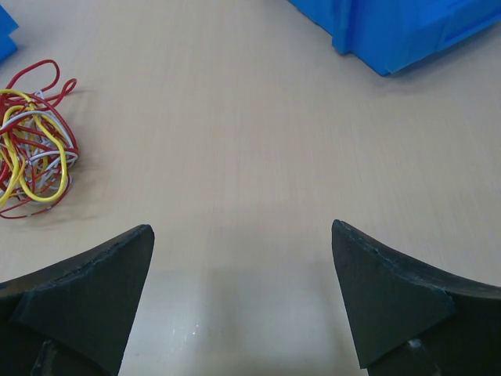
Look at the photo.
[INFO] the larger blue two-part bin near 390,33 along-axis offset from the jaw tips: 0.143 meters
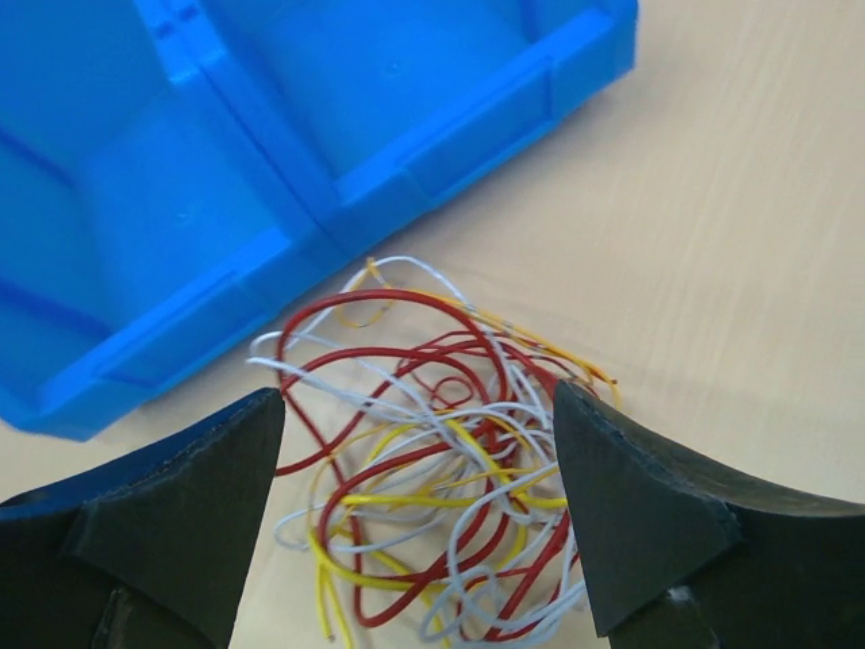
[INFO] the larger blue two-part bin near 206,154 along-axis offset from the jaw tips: 0.214 meters
